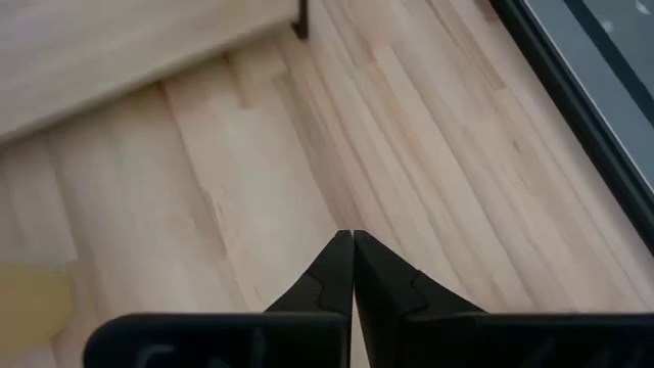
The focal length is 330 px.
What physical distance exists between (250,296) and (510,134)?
0.322 metres

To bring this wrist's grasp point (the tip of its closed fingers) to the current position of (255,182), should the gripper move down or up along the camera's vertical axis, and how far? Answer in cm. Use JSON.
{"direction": "up", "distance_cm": 2.3}

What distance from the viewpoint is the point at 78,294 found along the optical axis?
0.325 meters

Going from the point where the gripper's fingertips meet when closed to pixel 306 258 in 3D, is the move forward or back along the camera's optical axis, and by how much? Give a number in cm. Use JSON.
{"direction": "forward", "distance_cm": 22.3}

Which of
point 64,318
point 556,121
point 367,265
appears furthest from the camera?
point 556,121

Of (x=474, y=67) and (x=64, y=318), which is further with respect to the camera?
(x=474, y=67)

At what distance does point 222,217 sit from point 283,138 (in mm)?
104

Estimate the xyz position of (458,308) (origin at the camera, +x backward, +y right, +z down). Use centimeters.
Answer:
(-6.1, 2.5, 2.2)

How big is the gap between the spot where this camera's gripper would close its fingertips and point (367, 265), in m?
0.027

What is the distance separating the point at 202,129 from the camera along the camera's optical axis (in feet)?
1.179

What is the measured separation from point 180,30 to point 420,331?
0.371 m

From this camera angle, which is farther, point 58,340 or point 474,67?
point 474,67

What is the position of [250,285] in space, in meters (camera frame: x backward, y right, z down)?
(-0.327, -0.072, 0.097)

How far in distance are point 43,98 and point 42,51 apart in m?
0.051

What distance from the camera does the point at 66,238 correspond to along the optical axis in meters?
0.336

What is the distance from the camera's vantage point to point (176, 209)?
0.342 meters

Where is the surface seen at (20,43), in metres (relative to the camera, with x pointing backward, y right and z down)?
(-0.331, -0.303, -0.144)

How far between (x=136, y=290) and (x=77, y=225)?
3.71 inches

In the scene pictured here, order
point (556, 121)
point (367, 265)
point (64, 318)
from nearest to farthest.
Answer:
point (367, 265) → point (64, 318) → point (556, 121)

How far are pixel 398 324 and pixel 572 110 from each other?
39.7cm

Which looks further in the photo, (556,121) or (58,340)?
(556,121)

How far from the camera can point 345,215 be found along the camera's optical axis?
1.118 feet

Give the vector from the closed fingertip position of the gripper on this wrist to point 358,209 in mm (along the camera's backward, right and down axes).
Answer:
(-233, 25, 4)

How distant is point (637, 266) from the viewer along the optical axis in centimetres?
33.1

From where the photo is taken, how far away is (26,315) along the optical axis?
273 millimetres

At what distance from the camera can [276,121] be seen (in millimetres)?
362

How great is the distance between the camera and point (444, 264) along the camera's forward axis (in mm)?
331
